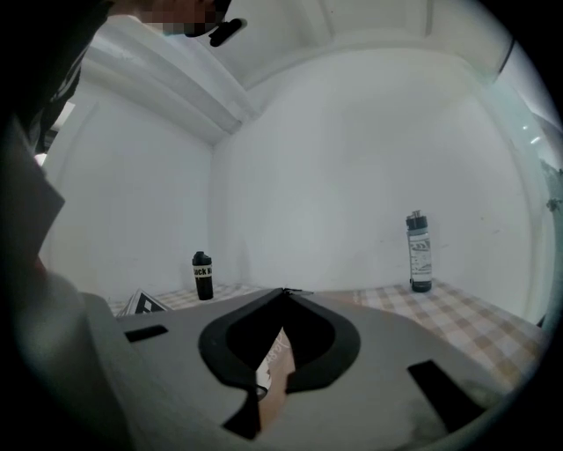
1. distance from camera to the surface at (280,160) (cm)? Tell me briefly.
The estimated depth of the surface at (280,160) from the camera is 67.1 cm.
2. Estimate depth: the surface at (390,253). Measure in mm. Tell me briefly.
From the lens, the surface at (390,253) is about 413 mm away.
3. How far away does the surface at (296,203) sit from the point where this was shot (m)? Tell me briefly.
The surface at (296,203) is at a depth of 0.606 m.
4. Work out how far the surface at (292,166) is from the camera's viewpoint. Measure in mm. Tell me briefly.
Measured from the camera, the surface at (292,166) is 634 mm away.
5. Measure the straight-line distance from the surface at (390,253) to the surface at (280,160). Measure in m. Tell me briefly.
Measured point to point, the surface at (390,253) and the surface at (280,160) are 0.665 m apart.
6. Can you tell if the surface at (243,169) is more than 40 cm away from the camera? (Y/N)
Y
